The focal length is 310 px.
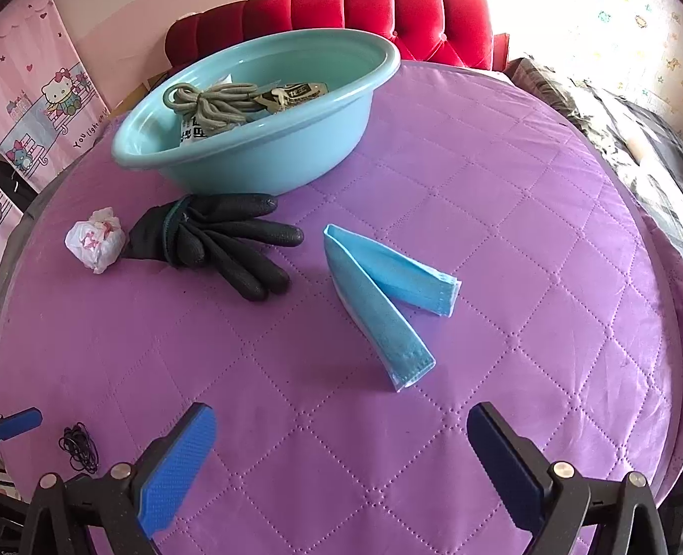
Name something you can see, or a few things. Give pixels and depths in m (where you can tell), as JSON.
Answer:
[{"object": "purple quilt", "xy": [399, 468], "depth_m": 0.139}, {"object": "folded blue face mask", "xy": [384, 299], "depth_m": 0.151}, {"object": "red tufted headboard", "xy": [350, 16]}, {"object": "crumpled white plastic bag", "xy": [97, 238], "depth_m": 0.218}, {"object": "teal basin", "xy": [250, 155], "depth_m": 0.186}]

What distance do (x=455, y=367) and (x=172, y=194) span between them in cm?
31.2

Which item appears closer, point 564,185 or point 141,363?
point 141,363

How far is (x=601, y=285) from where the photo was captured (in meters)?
0.169

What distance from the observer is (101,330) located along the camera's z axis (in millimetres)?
212

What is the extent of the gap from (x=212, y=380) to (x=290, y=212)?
0.143 metres

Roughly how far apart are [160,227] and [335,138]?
0.150 metres

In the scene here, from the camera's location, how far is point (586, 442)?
0.120 metres

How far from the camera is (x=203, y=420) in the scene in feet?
0.301

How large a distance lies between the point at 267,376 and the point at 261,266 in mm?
70

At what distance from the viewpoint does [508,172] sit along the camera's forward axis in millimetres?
236

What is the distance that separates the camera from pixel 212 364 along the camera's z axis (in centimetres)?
18.6

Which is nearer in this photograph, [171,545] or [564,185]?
[171,545]

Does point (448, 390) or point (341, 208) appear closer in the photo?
point (448, 390)

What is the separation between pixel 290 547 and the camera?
12.2 cm

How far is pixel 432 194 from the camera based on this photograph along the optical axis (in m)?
0.232

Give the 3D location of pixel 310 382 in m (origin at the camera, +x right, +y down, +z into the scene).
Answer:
(-0.018, 0.061, 0.171)

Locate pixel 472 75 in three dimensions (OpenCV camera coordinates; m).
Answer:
(0.192, -0.312, 0.356)
